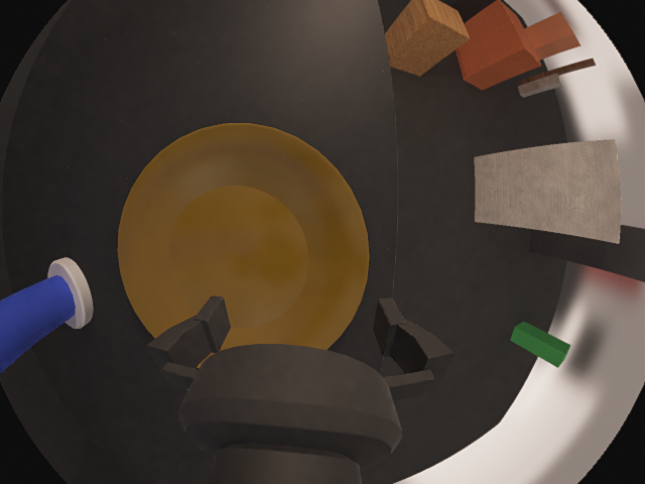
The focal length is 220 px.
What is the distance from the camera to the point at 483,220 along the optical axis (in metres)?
1.21

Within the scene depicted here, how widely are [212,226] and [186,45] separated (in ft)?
0.69

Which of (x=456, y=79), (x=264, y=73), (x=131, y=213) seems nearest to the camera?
(x=131, y=213)

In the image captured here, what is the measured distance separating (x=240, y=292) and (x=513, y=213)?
1.46 metres

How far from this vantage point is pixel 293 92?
171mm

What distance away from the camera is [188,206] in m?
0.17

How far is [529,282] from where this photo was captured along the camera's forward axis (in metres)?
1.65

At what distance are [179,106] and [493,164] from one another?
159.9 centimetres

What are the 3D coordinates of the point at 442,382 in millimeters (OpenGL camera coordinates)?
(1120, -1307, -1524)

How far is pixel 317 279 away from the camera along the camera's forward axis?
19.4cm

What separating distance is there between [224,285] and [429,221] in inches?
50.26

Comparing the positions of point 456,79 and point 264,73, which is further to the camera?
point 456,79

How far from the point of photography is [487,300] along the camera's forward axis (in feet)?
4.81

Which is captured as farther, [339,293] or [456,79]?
[456,79]

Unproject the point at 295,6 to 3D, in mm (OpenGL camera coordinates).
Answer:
(-32, 279, -149)

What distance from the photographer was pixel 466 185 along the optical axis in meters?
1.24

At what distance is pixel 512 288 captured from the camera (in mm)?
1555
